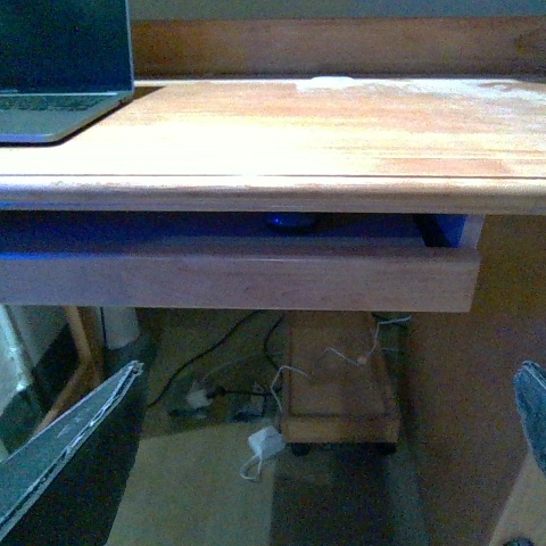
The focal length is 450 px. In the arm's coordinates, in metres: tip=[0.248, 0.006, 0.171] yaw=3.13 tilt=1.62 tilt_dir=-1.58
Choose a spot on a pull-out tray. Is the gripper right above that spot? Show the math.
Pull-out tray: at (200, 279)
Spot straight below the gripper: (325, 481)
Error right in the image ≈ -0.081 m
Error up in the image ≈ 0.234 m
Image right, in the arm's axes = (cos(yaw), sin(yaw)) = (cos(3.13), sin(3.13)) = (-1.000, 0.012)
Image up, in the arm's axes = (-sin(yaw), cos(yaw)) = (-0.012, -1.000)
Move = error right × image right + error up × image up = -0.081 × (-1.000, 0.012) + 0.234 × (-0.012, -1.000) = (0.078, -0.235) m
New position = tip + move = (0.248, 0.006) + (0.078, -0.235) = (0.326, -0.229) m
Length of the move = √(0.078² + (-0.235)²) = 0.248 m
Lined up (within 0.02 m)? 0.248 ≥ 0.02, so no
